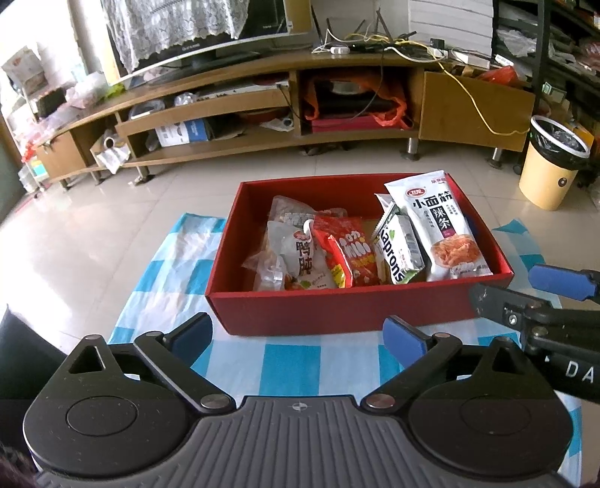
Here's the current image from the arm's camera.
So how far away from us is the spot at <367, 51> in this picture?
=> 70.7 centimetres, roughly.
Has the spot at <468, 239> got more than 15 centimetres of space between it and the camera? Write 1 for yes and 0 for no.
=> 1
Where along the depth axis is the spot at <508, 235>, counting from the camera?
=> It's 32.9 centimetres away.
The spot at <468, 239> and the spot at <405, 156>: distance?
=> My estimate is 83.9 centimetres.
